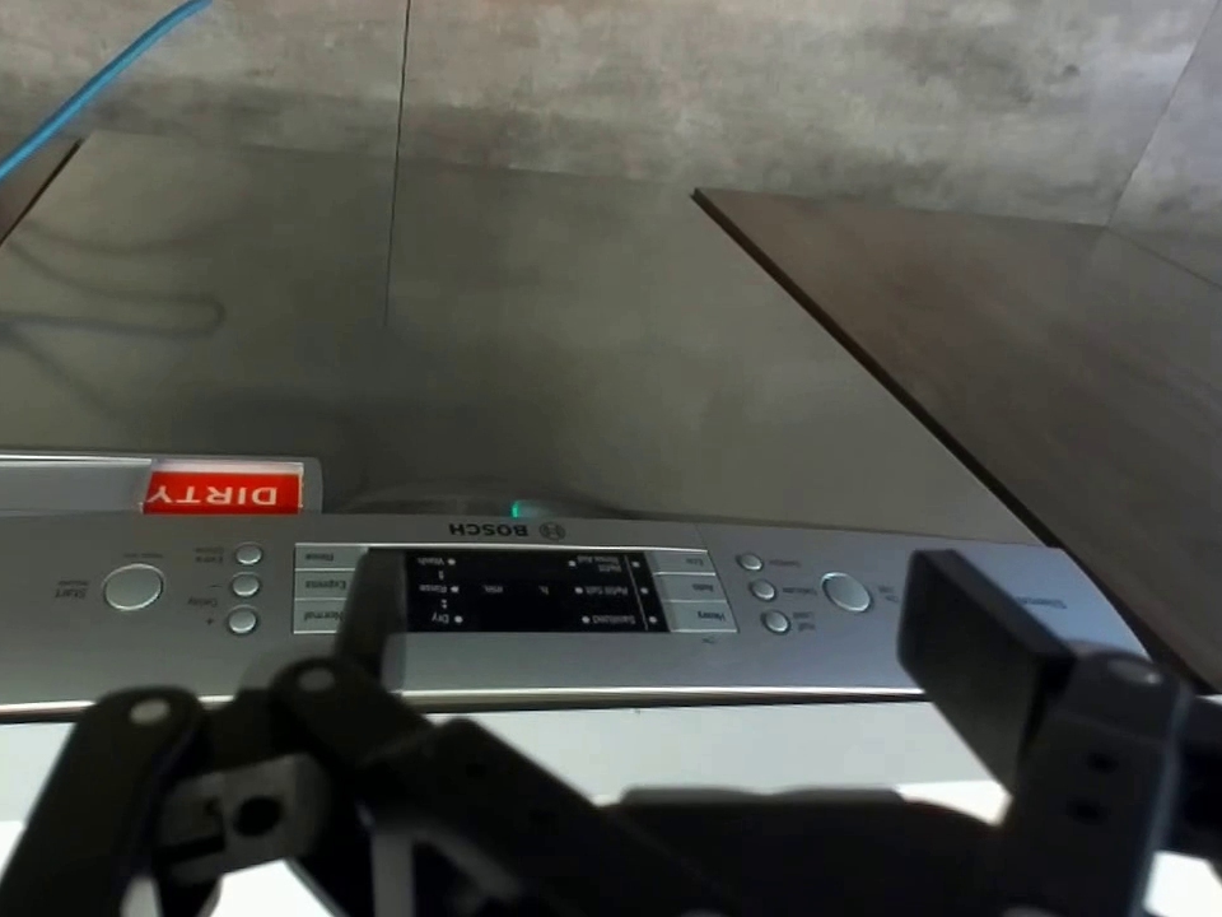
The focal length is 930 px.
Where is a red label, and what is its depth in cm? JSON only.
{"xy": [186, 492], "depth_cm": 41.4}
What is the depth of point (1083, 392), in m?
0.665
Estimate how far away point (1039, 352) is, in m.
0.720
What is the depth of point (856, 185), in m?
1.115
